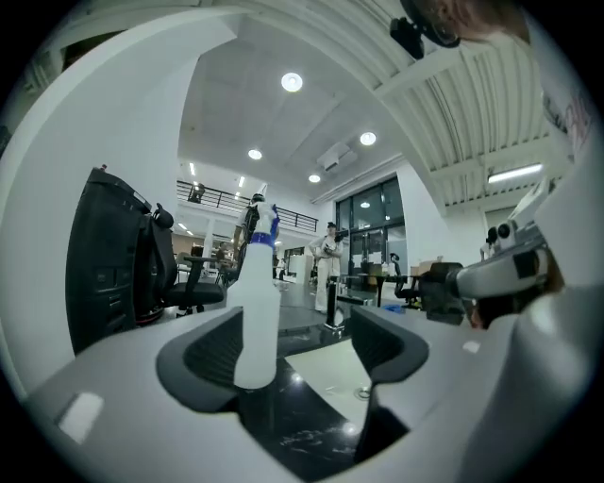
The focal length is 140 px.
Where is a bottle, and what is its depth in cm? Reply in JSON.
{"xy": [257, 320], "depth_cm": 16.4}
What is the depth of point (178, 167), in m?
5.410
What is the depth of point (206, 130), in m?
4.056
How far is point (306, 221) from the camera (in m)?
7.354
